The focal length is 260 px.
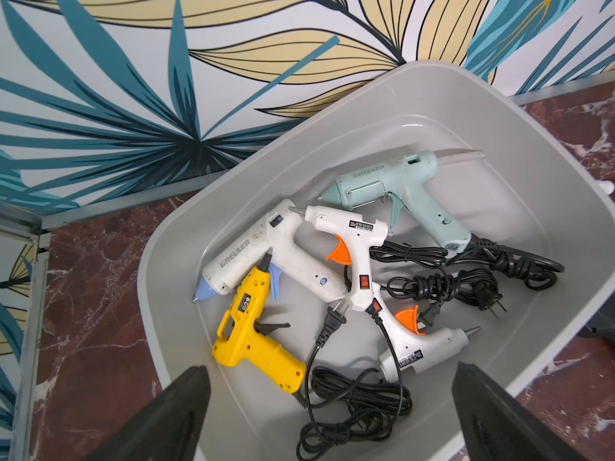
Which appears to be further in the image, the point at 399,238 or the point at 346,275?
the point at 399,238

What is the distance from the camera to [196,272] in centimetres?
34.8

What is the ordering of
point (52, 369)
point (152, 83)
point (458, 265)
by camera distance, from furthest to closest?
point (52, 369), point (458, 265), point (152, 83)

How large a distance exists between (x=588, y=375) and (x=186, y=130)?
56.9 centimetres

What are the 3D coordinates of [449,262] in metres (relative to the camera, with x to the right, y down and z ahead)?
(0.182, 0.039, 0.314)

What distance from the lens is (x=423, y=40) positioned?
0.990 feet

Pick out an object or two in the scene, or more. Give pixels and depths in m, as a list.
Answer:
- yellow gun [250, 332]: 0.306 m
- big mint-green gun [402, 187]: 0.322 m
- storage box [542, 160]: 0.279 m

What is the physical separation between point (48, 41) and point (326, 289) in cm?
34.0

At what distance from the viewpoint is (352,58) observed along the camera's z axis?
307 millimetres

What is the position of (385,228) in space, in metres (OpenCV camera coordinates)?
(0.096, -0.002, 0.307)

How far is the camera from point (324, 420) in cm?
29.4

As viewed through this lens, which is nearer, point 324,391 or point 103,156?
point 324,391

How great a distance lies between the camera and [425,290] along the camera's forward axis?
0.971 ft

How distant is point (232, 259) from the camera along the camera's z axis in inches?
12.81

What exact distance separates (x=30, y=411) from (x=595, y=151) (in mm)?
832

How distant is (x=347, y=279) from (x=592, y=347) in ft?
0.994

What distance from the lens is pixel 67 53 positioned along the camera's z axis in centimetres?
25.8

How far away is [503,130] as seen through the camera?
0.993 ft
